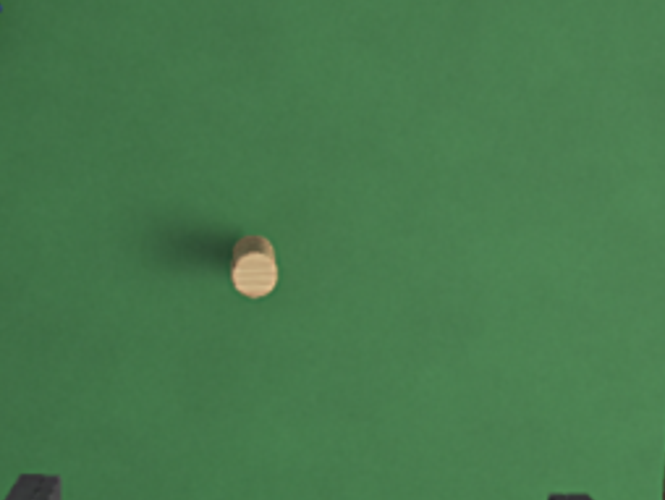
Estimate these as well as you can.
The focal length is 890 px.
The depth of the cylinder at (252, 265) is 14.8 inches.
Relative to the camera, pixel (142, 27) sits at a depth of 15.5 inches.
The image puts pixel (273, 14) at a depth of 15.7 inches.
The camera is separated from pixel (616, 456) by 18.0 inches.
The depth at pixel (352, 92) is 16.1 inches.
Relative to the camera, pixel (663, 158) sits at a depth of 16.9 inches.
